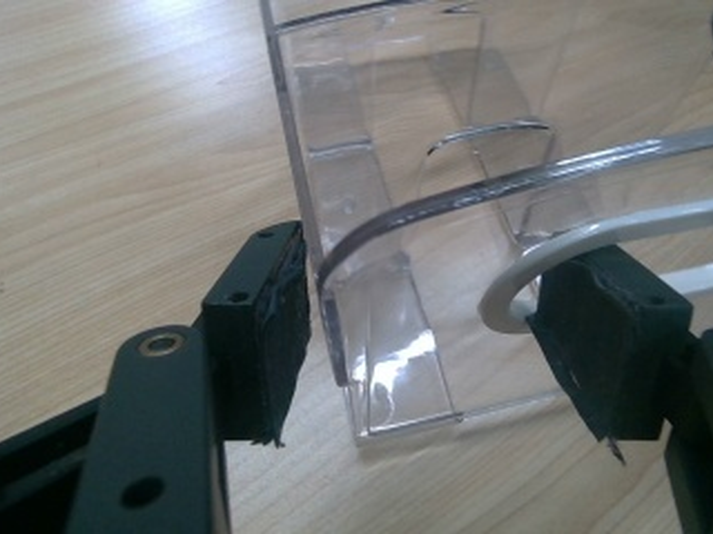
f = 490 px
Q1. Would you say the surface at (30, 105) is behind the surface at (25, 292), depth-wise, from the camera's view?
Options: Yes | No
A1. Yes

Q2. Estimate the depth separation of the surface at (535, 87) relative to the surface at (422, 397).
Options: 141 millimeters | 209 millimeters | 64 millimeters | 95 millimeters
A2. 95 millimeters

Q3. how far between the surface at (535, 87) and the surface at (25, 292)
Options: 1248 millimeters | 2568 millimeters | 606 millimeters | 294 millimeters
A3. 294 millimeters

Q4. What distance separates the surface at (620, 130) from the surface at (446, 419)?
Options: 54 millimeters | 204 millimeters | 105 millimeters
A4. 204 millimeters

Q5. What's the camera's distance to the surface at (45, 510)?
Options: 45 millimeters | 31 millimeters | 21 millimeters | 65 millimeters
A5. 65 millimeters

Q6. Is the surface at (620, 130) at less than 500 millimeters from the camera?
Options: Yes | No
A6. Yes

